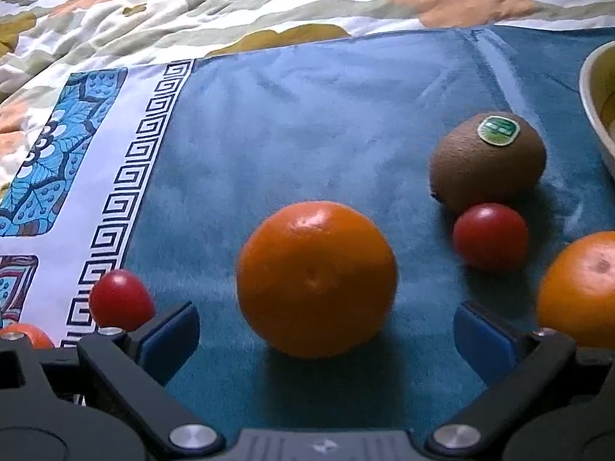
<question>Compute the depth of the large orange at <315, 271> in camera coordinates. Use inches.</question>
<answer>around 6.0 in</answer>
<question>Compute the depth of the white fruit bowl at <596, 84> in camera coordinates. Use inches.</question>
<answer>around 9.2 in</answer>
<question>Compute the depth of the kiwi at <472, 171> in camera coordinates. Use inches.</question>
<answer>around 7.8 in</answer>
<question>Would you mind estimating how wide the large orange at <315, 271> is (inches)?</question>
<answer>around 2.4 in</answer>
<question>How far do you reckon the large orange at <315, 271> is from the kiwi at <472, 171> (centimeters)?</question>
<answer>around 9.3 cm</answer>
